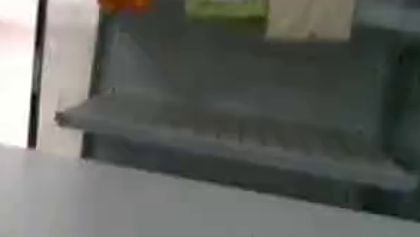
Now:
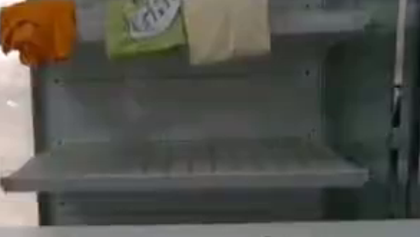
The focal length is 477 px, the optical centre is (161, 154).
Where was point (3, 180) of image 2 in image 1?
[58, 114]
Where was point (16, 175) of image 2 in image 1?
[69, 112]
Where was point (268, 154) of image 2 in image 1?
[319, 142]
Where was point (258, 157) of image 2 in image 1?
[309, 143]
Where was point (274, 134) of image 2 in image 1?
[327, 123]
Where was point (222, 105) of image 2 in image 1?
[282, 85]
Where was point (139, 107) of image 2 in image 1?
[199, 70]
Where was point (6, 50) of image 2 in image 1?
out of view
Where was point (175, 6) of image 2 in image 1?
out of view
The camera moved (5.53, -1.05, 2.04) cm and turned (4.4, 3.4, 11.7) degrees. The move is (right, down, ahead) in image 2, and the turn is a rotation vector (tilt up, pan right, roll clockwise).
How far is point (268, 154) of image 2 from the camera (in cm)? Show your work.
Same point in image 1: (319, 142)
Lens distortion: small
With the camera's turn undone = (319, 142) rotated by (-4.4, -3.4, -11.7) degrees = (286, 150)
Parallax in x = 286 - 268 = 18 px
Pixels from centre = 286 - 161 = 125 px
Depth = (focal length * move right - pixels from centre * move ahead) / parallax = (477 * 5.53 - 125 * 2.04) / 18 = (2637.81 - 255) / 18 = 2382.81 / 18 = 132.4 cm
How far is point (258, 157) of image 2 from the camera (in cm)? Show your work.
Same point in image 1: (309, 143)
Lens distortion: small
With the camera's turn undone = (309, 143) rotated by (-4.4, -3.4, -11.7) degrees = (277, 153)
Parallax in x = 277 - 258 = 19 px
Pixels from centre = 277 - 161 = 116 px
Depth = (focal length * move right - pixels from centre * move ahead) / parallax = (477 * 5.53 - 116 * 2.04) / 19 = (2637.81 - 236.64) / 19 = 2401.17 / 19 = 126.4 cm
